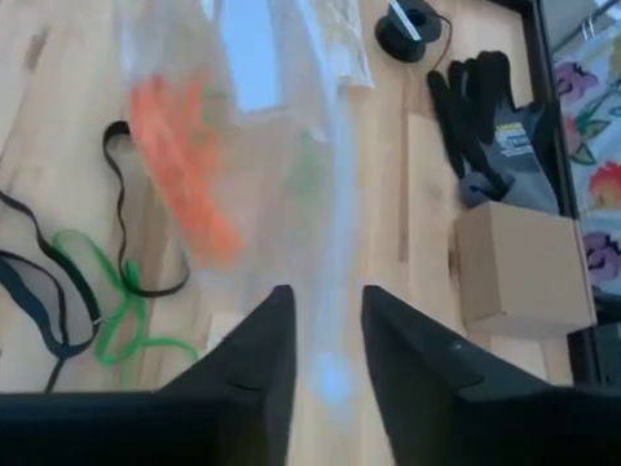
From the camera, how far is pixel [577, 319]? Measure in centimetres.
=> 38.2 centimetres
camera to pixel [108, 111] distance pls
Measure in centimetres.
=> 34.9 centimetres
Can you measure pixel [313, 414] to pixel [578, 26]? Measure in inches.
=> 70.3 inches
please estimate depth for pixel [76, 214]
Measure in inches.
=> 12.4 inches
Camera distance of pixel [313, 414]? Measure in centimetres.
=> 32.7 centimetres
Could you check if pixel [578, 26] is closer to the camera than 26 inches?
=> Nope
